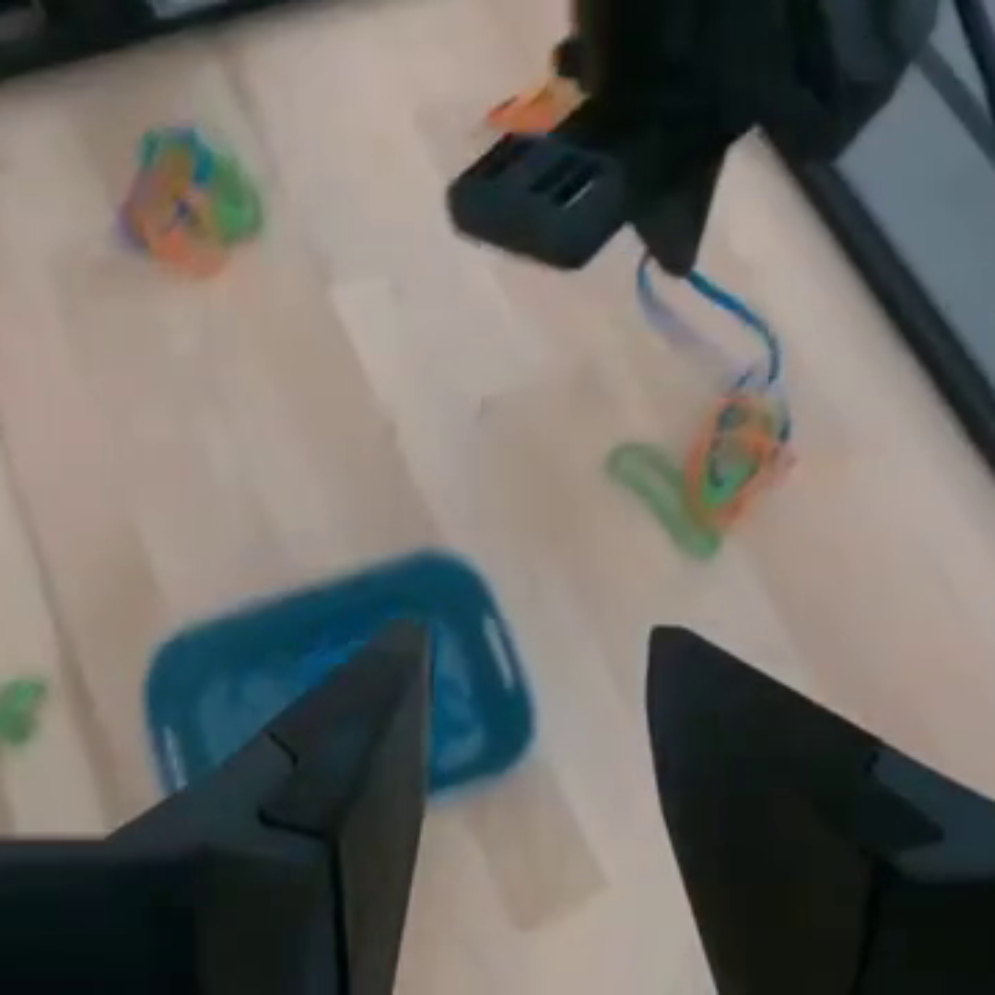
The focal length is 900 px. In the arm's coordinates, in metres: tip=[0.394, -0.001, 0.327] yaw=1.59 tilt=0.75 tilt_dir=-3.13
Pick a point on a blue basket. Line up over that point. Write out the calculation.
Blue basket: pixel (252, 659)
Where the gripper would land: (476, 812)
Offset right in the picture ≈ -0.107 m
Offset up in the picture ≈ 0.068 m
Picture right, in the arm's axes = (cos(yaw), sin(yaw)) = (cos(1.59), sin(1.59)) = (-0.019, 1.000)
Picture up, in the arm's axes = (-sin(yaw), cos(yaw)) = (-1.000, -0.019)
Move = offset right · picture right + offset up · picture up = -0.107 · (-0.019, 1.000) + 0.068 · (-1.000, -0.019) = (-0.066, -0.108) m
Target = tip + move = (0.394, -0.001) + (-0.066, -0.108) = (0.328, -0.109) m
Length of the move = √((-0.066)² + (-0.108)²) = 0.127 m
Lined up to begin with (within 0.02 m)? 0.127 ≥ 0.02, so no
